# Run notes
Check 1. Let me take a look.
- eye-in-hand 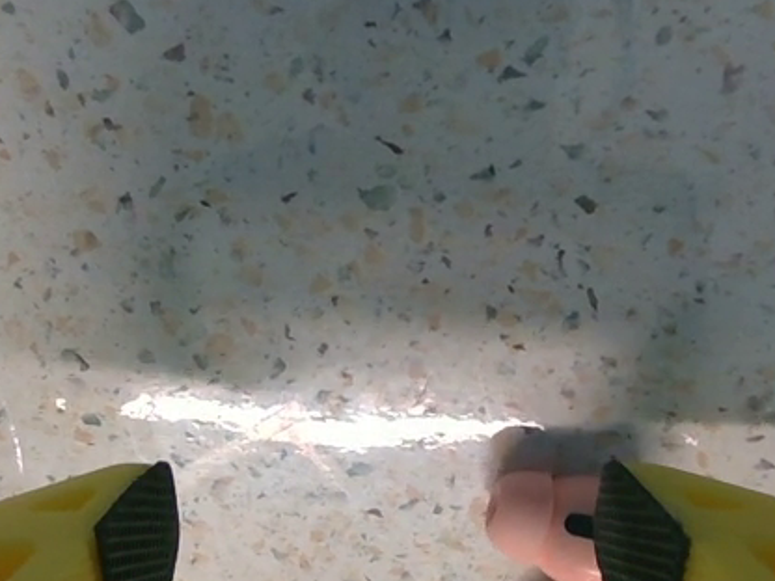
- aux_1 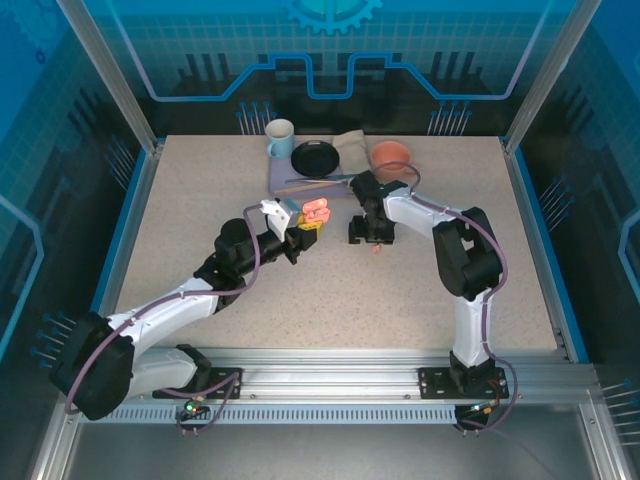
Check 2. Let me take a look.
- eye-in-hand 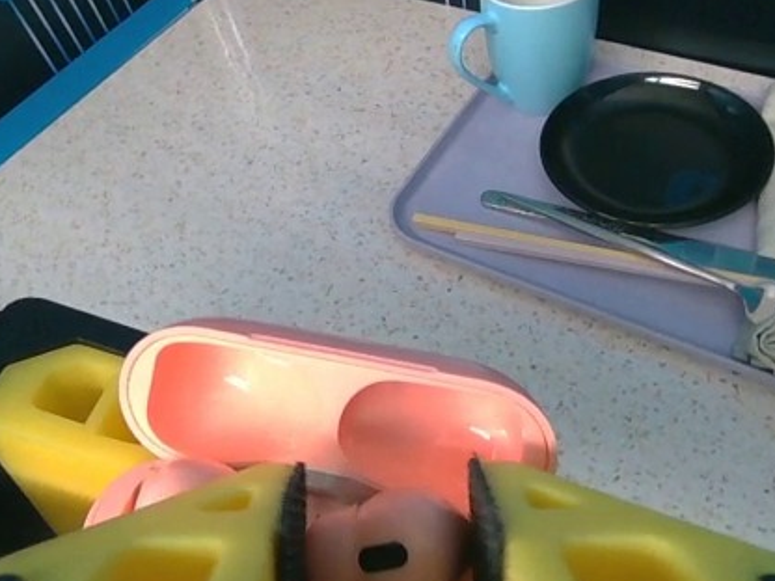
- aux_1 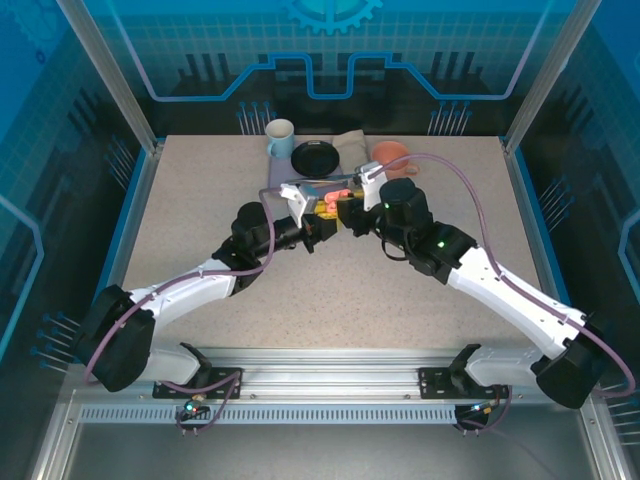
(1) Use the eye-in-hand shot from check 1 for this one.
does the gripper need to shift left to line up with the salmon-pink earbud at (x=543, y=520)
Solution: No
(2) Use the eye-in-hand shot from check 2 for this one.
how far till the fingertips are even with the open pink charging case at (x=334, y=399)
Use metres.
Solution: 0.010 metres
